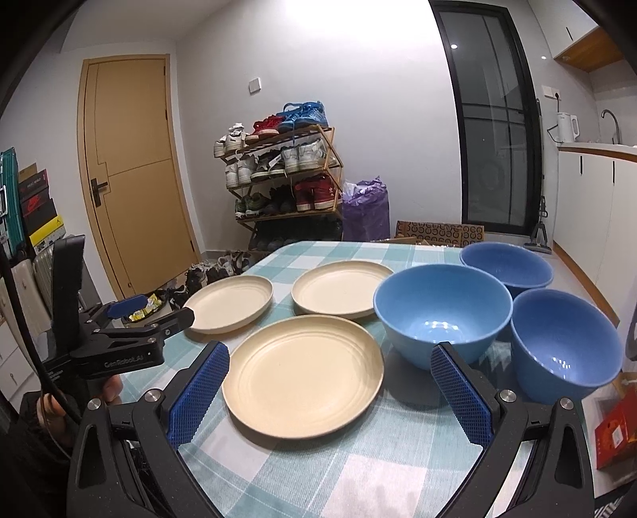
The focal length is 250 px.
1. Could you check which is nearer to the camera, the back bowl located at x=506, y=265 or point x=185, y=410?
point x=185, y=410
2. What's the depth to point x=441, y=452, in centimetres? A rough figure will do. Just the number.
17
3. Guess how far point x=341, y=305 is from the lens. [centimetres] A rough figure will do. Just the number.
42
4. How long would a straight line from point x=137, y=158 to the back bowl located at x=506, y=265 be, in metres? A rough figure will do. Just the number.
2.29
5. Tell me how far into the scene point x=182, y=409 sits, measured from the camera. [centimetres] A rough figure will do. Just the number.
6
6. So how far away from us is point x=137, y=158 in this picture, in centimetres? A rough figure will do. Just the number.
133
